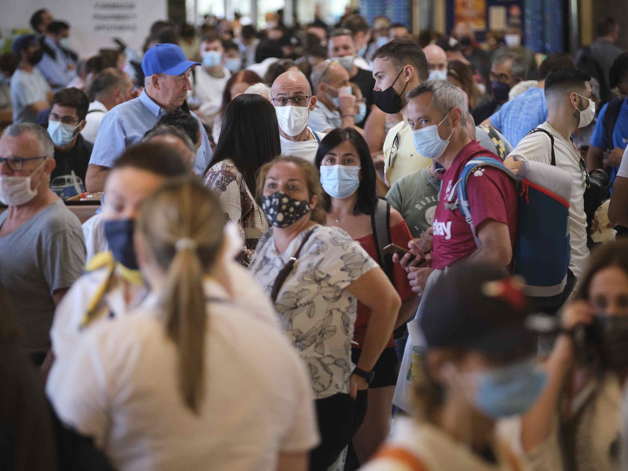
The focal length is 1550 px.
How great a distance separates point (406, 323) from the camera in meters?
8.04

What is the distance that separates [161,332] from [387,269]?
4.18 metres

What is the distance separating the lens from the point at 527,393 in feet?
10.0

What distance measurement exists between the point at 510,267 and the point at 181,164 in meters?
2.97

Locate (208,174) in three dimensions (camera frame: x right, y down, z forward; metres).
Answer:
(-0.48, -0.28, 7.13)

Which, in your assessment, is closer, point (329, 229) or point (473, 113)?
point (329, 229)

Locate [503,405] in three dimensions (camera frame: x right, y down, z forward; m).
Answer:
(0.36, 0.32, 2.97)

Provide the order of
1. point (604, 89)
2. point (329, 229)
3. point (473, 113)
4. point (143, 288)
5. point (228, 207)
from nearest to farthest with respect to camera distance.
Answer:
point (143, 288), point (329, 229), point (228, 207), point (473, 113), point (604, 89)

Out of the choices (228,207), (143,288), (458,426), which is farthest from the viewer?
(228,207)

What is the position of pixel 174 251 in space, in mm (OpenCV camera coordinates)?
(-286, 33, 3177)

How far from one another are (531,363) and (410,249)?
3.87 meters

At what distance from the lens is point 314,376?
5695mm

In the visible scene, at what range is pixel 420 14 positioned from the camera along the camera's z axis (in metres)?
30.4

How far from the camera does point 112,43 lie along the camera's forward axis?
64.9ft

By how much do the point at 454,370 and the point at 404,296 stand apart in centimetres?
421

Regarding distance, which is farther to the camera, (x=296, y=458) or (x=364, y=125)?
(x=364, y=125)

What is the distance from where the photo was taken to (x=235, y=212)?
6.92 m

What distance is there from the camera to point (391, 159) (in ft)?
29.9

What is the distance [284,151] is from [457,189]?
8.91 feet

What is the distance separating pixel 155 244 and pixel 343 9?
3193cm

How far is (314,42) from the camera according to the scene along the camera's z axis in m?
17.3

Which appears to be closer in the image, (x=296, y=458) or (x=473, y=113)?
(x=296, y=458)

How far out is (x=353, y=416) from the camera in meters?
6.00
